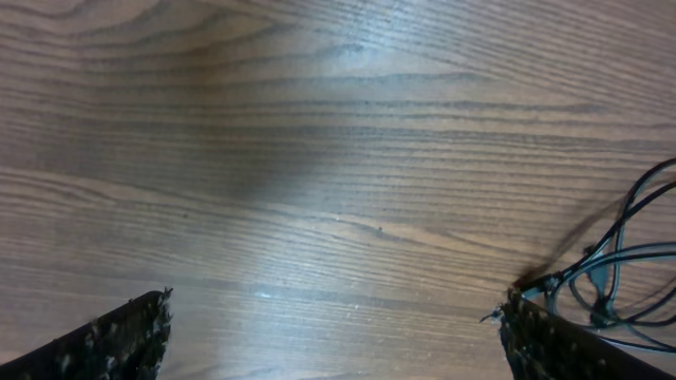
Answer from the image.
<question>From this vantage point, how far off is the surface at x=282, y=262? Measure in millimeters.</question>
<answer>272 millimeters</answer>
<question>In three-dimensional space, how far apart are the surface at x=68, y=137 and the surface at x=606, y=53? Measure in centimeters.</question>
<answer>36.8 centimeters</answer>
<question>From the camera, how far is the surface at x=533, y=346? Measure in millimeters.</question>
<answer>80 millimeters</answer>
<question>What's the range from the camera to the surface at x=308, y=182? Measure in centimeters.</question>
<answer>24.9 centimeters</answer>
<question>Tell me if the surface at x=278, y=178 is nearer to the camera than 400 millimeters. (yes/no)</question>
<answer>yes</answer>
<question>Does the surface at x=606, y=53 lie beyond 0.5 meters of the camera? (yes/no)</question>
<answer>no</answer>
